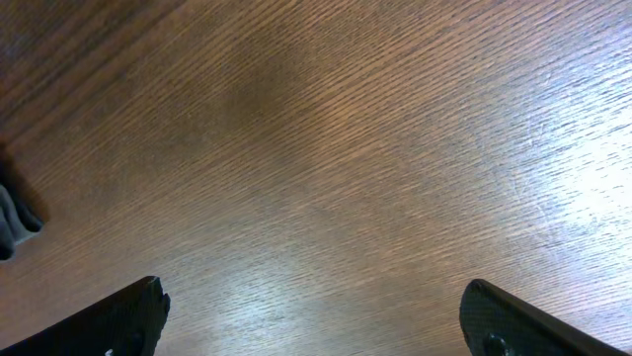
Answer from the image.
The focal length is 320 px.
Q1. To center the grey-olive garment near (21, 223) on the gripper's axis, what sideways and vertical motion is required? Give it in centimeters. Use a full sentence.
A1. Aligning the claw with the grey-olive garment near (21, 223) in the gripper's frame takes 22.1 centimeters left and 6.1 centimeters down.

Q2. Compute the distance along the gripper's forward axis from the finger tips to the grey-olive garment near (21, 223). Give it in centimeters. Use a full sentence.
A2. The approach depth from the fingertips to the grey-olive garment near (21, 223) is about 13.0 centimeters.

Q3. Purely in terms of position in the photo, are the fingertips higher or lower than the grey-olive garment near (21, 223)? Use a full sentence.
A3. In the photo, the fingertips appear lower than the grey-olive garment near (21, 223).

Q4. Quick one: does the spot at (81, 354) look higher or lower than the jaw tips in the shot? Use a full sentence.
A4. The spot at (81, 354) is lower in the shot.

